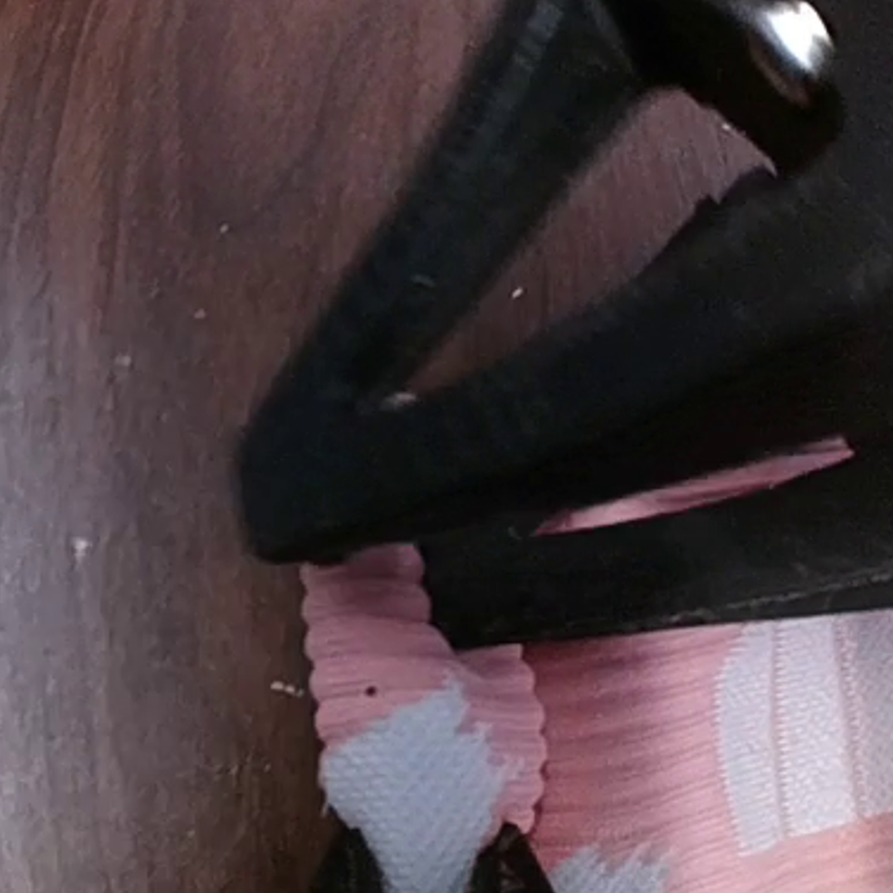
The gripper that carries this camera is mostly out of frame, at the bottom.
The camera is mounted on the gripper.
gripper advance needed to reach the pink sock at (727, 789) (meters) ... 0.013
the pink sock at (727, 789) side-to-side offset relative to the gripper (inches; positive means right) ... 1.8
